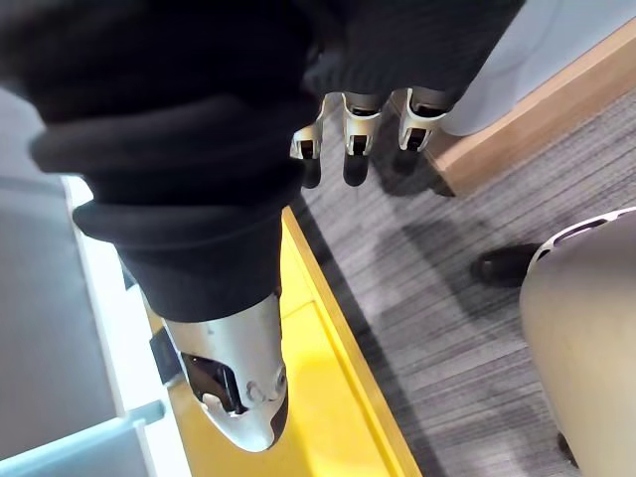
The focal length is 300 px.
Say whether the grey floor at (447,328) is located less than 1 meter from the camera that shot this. Yes
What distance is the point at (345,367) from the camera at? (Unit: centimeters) It's about 47.3 centimeters away.
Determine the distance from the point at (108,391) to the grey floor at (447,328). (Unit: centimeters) They're about 93.6 centimeters apart.
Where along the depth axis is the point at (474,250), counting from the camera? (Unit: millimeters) 561 millimeters, roughly.
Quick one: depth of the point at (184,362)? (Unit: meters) 0.069 meters from the camera.
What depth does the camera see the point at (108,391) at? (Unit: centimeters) Roughly 86.8 centimeters from the viewpoint.
